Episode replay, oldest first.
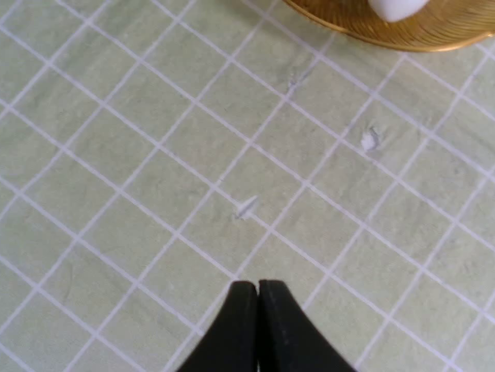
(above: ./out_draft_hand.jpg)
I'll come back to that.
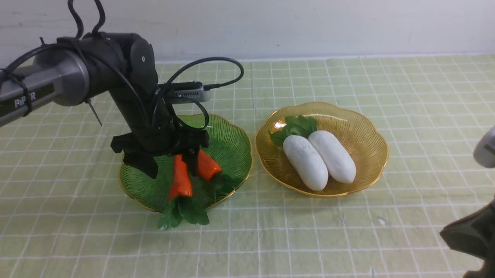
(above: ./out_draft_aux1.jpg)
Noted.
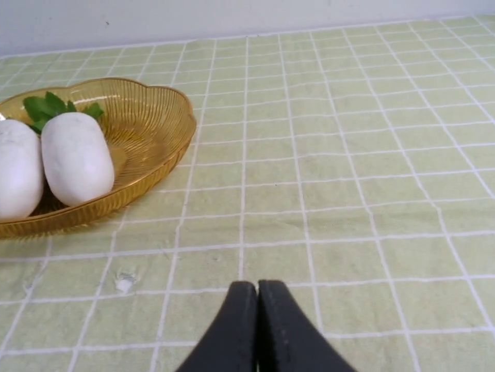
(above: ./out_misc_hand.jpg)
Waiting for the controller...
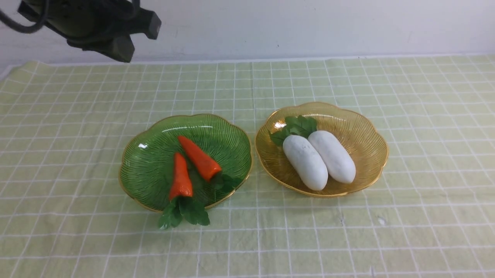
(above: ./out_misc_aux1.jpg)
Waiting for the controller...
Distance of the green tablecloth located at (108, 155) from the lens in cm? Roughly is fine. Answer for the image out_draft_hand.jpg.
~31 cm
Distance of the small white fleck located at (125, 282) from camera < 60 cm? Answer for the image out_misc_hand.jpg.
yes
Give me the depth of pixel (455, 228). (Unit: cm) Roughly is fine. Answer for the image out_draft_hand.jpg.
~32 cm
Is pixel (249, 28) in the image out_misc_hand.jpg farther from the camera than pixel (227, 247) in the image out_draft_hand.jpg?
yes
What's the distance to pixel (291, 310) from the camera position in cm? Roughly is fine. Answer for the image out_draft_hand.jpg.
~10 cm
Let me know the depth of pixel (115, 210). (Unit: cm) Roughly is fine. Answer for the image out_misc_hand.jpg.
~36 cm
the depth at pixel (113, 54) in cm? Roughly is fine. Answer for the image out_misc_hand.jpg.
~72 cm
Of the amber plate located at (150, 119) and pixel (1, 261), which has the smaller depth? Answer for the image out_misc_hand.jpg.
pixel (1, 261)
